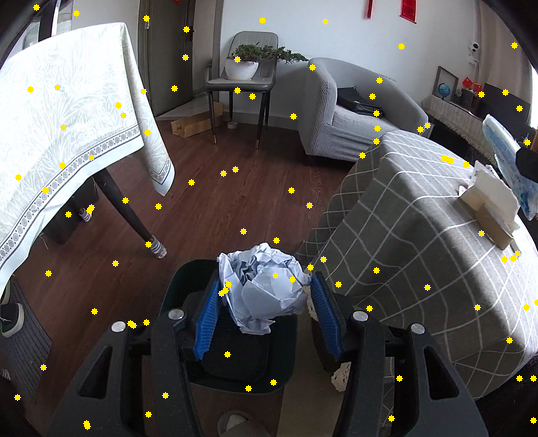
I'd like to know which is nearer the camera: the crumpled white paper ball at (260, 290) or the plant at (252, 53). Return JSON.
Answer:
{"answer": "crumpled white paper ball"}
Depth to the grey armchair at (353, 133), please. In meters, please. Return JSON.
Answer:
{"answer_m": 0.93}
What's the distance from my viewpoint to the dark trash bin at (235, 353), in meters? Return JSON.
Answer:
{"answer_m": 0.47}
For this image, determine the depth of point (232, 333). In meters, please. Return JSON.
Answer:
{"answer_m": 0.51}
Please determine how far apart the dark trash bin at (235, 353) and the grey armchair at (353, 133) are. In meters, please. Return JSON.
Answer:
{"answer_m": 1.07}
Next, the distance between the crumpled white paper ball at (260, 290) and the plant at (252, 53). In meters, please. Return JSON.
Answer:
{"answer_m": 1.27}
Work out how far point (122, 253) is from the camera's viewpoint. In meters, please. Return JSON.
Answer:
{"answer_m": 0.65}
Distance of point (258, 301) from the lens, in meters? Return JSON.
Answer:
{"answer_m": 0.10}
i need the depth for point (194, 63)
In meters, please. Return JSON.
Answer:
{"answer_m": 1.93}
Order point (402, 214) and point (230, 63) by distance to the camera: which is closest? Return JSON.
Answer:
{"answer": "point (402, 214)"}
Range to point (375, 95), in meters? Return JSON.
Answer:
{"answer_m": 1.08}
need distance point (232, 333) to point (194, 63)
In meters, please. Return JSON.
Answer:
{"answer_m": 2.87}
